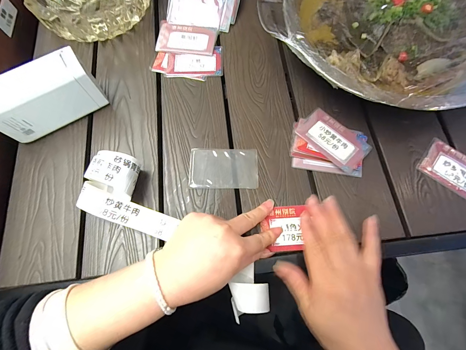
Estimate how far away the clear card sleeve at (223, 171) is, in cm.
33.3
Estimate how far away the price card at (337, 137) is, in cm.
33.4
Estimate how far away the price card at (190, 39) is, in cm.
39.7
